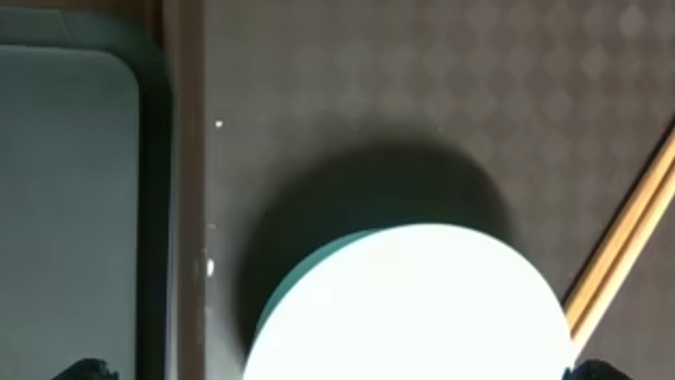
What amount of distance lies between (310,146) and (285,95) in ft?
0.07

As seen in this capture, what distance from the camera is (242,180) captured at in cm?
25.7

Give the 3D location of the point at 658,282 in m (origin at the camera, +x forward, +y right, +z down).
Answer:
(0.316, 0.146, 0.042)

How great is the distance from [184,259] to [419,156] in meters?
0.10

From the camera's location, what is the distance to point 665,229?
0.31 meters

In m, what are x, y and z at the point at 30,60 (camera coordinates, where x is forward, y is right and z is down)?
(0.230, -0.103, -0.044)

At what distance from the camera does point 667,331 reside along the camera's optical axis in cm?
32.1

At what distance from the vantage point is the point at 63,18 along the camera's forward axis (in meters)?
0.23

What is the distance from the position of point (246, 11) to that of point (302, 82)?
1.28 inches

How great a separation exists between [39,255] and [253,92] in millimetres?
93

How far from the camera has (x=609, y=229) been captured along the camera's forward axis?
305 mm

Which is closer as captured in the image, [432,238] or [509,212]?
[432,238]

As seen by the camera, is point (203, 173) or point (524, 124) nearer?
point (203, 173)

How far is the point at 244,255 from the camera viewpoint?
261mm

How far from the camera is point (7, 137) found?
9.13 inches

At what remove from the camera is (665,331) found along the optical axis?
32.1 cm

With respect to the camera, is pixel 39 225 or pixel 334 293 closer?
pixel 39 225

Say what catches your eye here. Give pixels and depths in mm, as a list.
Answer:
- chopsticks [654,195]: 307 mm
- bowl [398,355]: 277 mm
